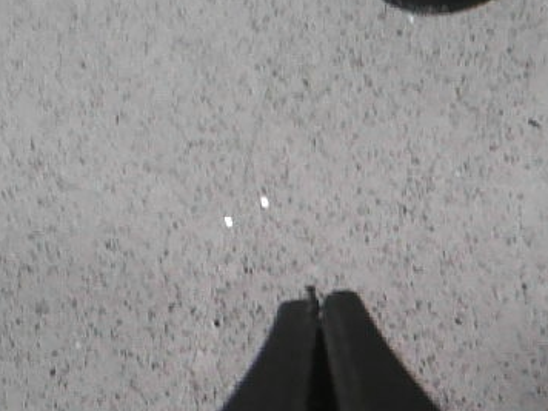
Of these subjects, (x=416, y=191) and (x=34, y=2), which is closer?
(x=416, y=191)

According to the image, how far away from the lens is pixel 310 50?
0.355 meters

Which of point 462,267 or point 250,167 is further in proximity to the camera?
point 250,167

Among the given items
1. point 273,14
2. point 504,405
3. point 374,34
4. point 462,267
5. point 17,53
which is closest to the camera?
point 504,405

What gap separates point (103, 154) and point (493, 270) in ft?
0.628

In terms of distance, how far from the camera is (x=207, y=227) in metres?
0.331

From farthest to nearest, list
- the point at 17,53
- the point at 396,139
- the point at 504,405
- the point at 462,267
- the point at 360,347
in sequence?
the point at 17,53 → the point at 396,139 → the point at 462,267 → the point at 504,405 → the point at 360,347

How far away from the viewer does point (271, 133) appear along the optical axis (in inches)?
13.43

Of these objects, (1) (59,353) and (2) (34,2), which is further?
(2) (34,2)

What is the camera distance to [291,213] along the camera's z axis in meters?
0.320

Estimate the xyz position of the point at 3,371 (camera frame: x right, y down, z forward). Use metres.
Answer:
(-0.113, 0.069, 0.332)

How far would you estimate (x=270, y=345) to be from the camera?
3.87 inches

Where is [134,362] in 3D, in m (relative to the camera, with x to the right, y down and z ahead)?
(-0.056, 0.063, 0.314)

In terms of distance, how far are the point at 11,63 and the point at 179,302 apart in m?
0.184

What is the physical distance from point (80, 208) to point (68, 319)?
0.174 feet

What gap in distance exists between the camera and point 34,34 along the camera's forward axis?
42.1 cm

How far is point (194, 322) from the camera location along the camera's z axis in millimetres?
313

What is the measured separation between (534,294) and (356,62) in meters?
0.134

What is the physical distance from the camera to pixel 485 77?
31.7 centimetres

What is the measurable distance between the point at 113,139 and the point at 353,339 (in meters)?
0.291

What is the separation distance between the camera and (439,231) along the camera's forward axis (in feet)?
0.967

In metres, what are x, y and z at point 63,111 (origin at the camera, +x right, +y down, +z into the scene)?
(-0.106, -0.048, 0.388)
